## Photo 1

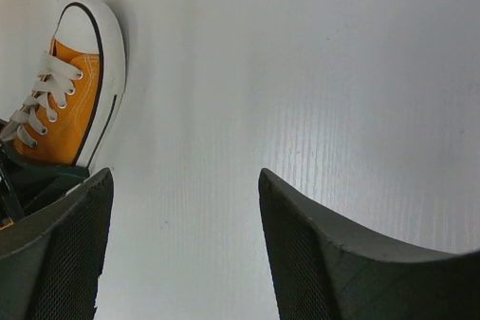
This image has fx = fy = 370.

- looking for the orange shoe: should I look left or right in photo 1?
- Left
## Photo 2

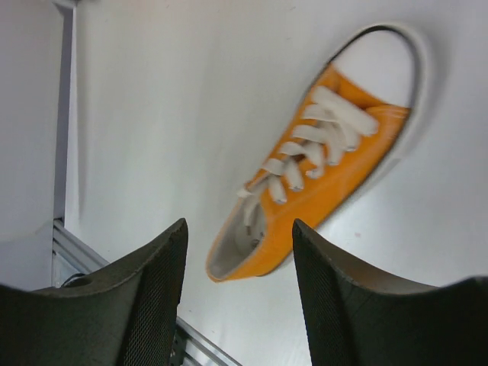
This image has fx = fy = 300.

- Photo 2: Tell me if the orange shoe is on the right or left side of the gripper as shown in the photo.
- Right
